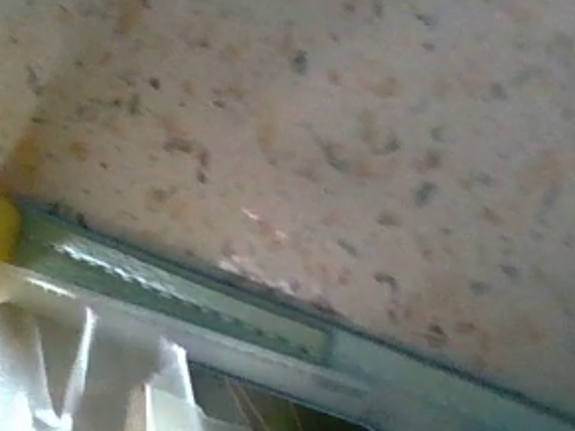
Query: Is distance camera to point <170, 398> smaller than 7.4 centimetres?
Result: no
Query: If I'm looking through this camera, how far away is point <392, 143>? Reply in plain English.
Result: Looking through the camera, point <392, 143> is about 8.6 centimetres away.
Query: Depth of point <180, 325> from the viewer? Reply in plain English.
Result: Seen from the camera, point <180, 325> lies at a depth of 9.9 centimetres.
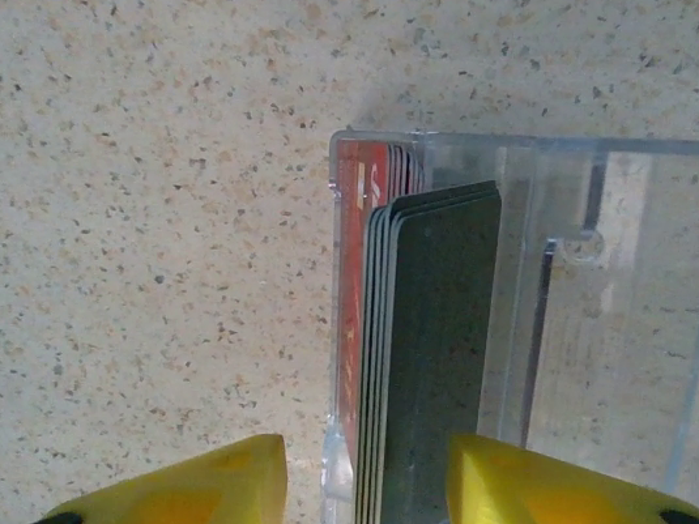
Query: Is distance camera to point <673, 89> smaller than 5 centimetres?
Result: no
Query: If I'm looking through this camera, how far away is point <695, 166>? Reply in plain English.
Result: Looking through the camera, point <695, 166> is about 12.8 centimetres away.
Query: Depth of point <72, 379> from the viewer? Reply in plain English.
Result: Seen from the camera, point <72, 379> lies at a depth of 19.7 centimetres.
